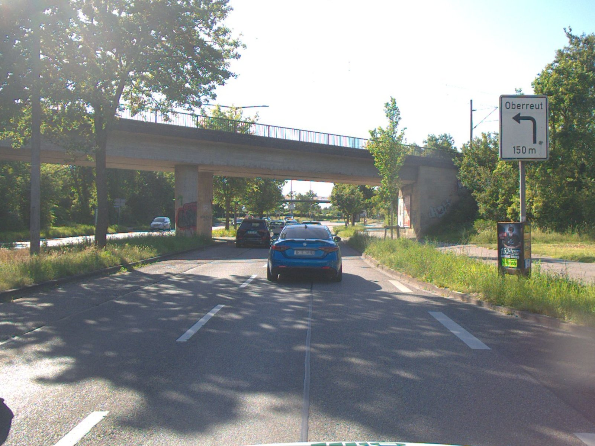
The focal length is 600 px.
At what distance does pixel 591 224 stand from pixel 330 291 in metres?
27.0

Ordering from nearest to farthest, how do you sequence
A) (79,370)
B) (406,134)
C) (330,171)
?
(79,370) → (406,134) → (330,171)

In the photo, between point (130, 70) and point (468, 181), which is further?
point (468, 181)

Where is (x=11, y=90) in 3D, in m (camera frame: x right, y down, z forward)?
(-7.12, -3.16, 15.34)

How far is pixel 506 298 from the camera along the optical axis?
10719 millimetres

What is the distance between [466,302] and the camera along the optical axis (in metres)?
11.6

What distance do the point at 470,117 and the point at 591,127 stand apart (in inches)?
1379

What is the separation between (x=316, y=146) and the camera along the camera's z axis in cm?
3963

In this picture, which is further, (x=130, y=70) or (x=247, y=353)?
(x=130, y=70)

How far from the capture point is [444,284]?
44.5 feet

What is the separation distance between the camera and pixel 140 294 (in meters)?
11.9

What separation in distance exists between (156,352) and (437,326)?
420cm

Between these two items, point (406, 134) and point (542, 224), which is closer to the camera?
point (406, 134)

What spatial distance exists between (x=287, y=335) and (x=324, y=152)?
106 ft

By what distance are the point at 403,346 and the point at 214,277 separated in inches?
350

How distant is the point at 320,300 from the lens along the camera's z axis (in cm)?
1161

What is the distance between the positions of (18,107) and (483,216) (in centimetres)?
3090

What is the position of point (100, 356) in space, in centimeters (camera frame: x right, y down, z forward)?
(-212, 137, 660)

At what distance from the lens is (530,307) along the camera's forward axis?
32.6ft

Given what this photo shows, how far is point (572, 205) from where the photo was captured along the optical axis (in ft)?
116

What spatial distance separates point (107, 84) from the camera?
19.4m

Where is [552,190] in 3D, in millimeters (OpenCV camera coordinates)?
(14949, -1823, 34604)

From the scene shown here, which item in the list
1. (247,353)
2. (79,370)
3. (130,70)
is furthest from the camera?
(130,70)
